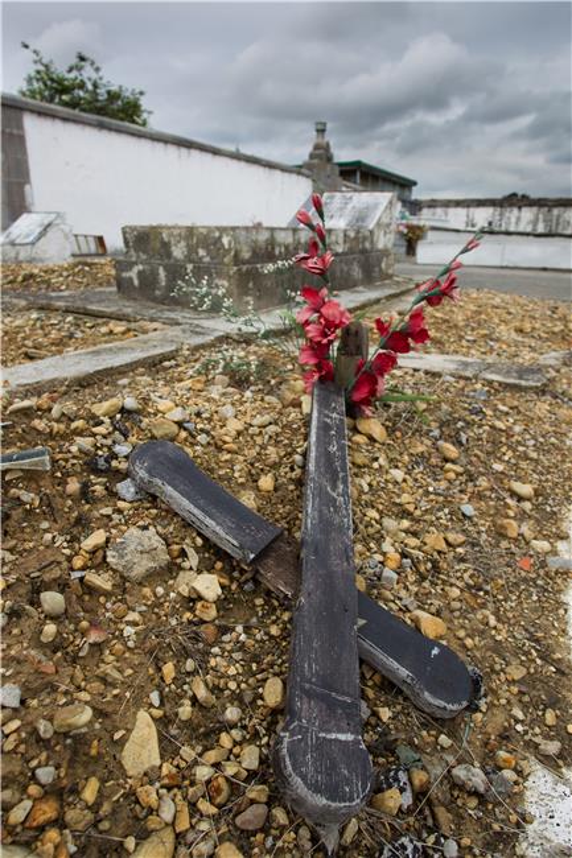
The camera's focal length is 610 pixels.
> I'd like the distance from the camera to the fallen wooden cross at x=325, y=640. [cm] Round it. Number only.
70
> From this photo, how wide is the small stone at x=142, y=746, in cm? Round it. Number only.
4
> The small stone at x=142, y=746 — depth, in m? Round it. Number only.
0.67
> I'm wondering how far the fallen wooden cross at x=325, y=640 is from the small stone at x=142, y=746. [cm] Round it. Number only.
23
